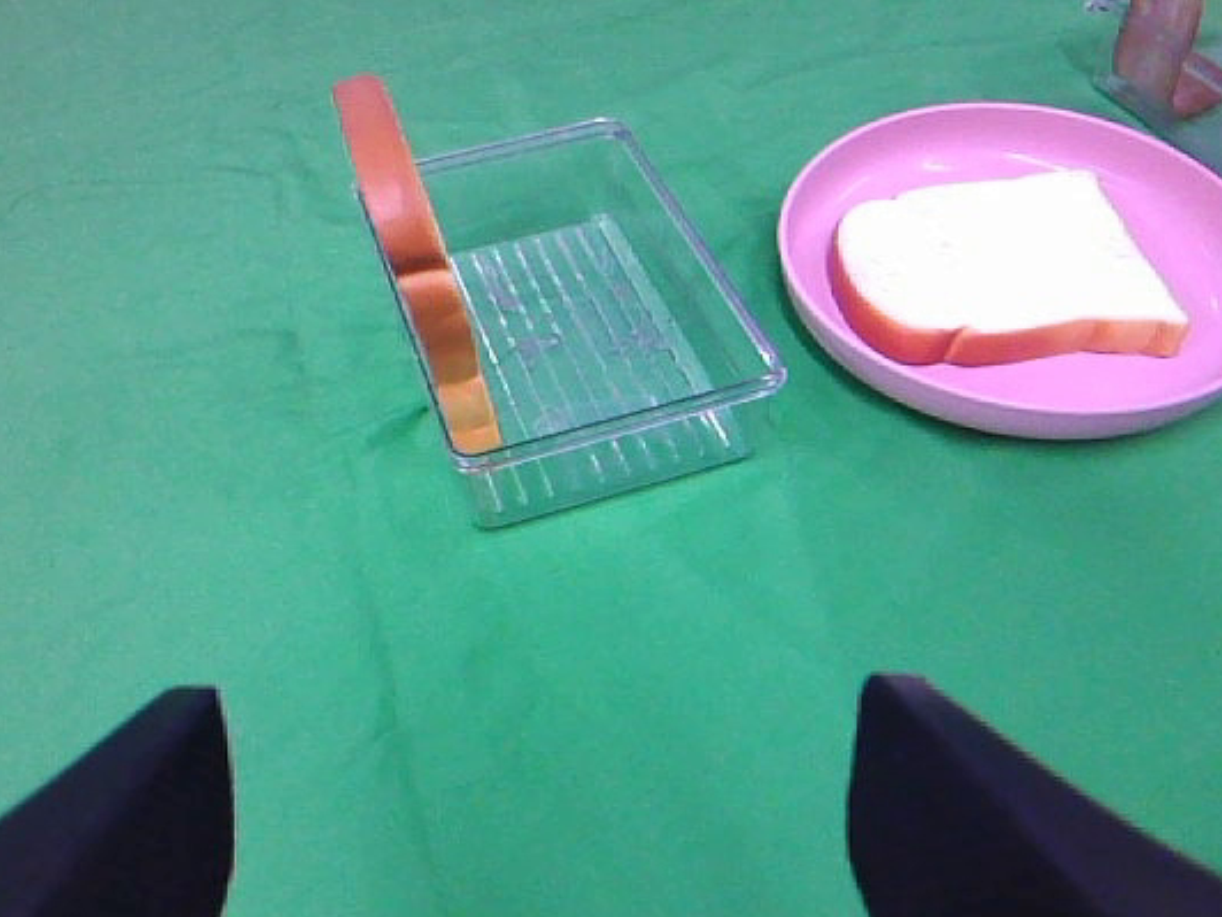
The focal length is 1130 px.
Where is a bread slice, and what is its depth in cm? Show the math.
Pixel: (977, 272)
Endpoints: (832, 277), (1146, 261)
Apparent span = √((1146 − 832)² + (277 − 261)²) = 314 px
Actual span ≈ 13.3 cm
Depth = focal length × actual span / apparent span = 1130 × 13.3 / 314 = 47.9 cm
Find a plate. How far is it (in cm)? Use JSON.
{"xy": [1190, 224], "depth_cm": 52.2}
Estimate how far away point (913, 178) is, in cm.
56.3
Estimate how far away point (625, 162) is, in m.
0.530
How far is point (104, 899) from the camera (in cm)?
8.9
